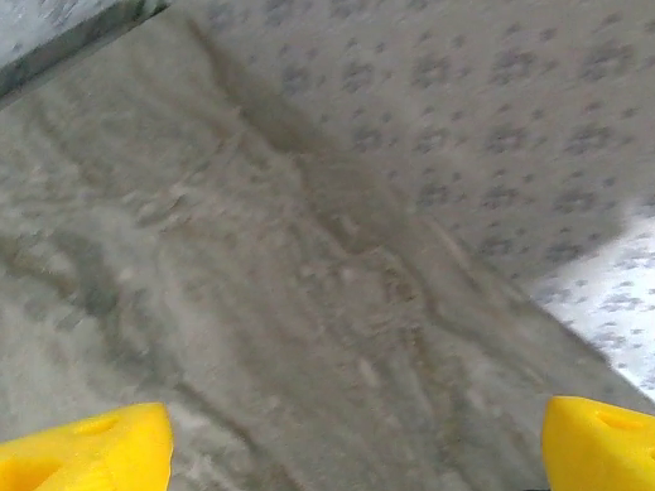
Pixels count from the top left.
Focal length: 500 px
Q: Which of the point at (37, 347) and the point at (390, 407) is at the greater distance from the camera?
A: The point at (390, 407)
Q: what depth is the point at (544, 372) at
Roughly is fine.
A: 67 cm
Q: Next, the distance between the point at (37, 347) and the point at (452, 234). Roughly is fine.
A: 51 cm
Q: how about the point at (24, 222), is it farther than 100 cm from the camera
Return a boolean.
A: False
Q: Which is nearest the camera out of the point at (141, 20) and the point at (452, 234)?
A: The point at (141, 20)
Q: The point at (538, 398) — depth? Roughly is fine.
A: 64 cm
